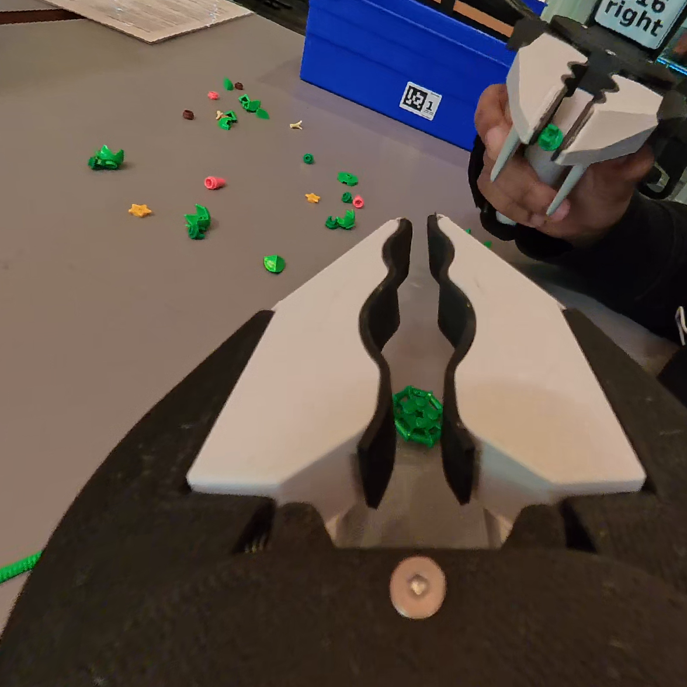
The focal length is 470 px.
Of the two, the spot at pixel (605, 519) and the spot at pixel (238, 160), the one nearest the camera is the spot at pixel (605, 519).
Between the spot at pixel (250, 563) and the spot at pixel (176, 70), the object deeper in the scene is the spot at pixel (176, 70).
The spot at pixel (443, 306) has a depth from the camera of 107 mm.
The camera sees the spot at pixel (276, 297) at a depth of 251 mm.
The Euclidean distance from the spot at pixel (276, 297) to the spot at pixel (250, 563) measures 199 mm.
From the viewpoint of this photo, the spot at pixel (372, 120) is 477 mm away.
A string stretched from the spot at pixel (372, 120) to the spot at pixel (238, 160) would measure 207 mm.
